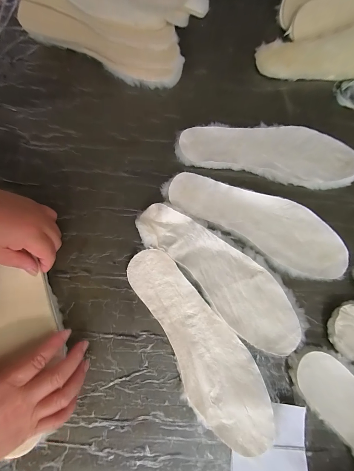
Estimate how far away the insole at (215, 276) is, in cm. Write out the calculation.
Edge pixels: (150, 206), (298, 346)
Actual size ~ 28.0 cm
Size in the image = sqrt((298 - 150)**2 + (346 - 206)**2) = 204 px
Focal length ~ 230 px
Distance = focal length * actual size / size in the image = 230 * 28.0 / 204 = 31.6 cm
